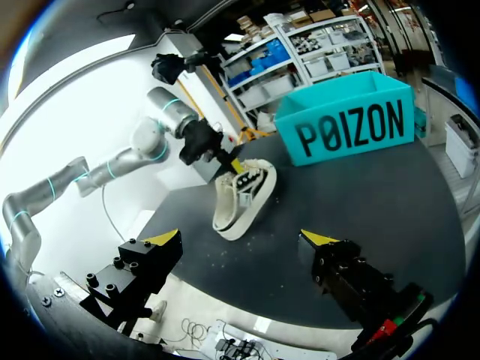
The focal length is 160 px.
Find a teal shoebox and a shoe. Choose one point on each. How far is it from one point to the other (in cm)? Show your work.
Teal shoebox: at (357, 112), depth ≈ 26.9 cm
Shoe: at (242, 193), depth ≈ 37.1 cm
Difference across the image ≈ 32.2 cm
Depth difference = 37.1 - 26.9 = 10.2 cm
Straight-line distance = sqrt(difference across the image^2 + depth difference^2) = sqrt(32.2^2 + 10.2^2) = 33.8 cm
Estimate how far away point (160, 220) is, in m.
0.69
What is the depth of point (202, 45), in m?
2.05
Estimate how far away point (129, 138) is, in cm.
142.5
